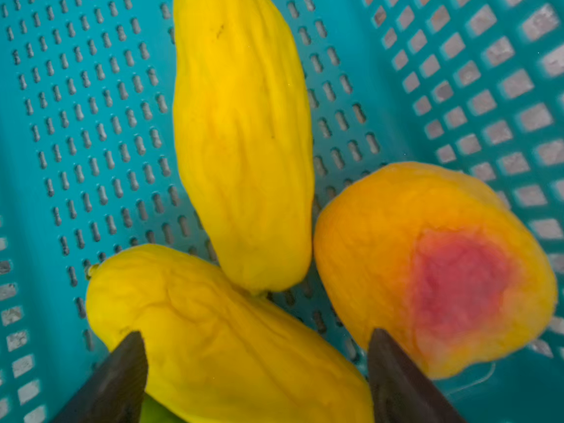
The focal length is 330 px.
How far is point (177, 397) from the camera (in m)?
0.115
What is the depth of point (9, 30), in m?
0.202
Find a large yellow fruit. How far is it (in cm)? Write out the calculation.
Pixel: (239, 106)
Opposite edges: (174, 132), (310, 122)
Apparent size = √((310 - 174)² + (132 - 122)²) = 136 px
Physical size ≈ 5.6 cm
Depth = focal length · physical size / apparent size = 330 · 5.6 / 136 = 13.6 cm
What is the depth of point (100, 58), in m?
0.191
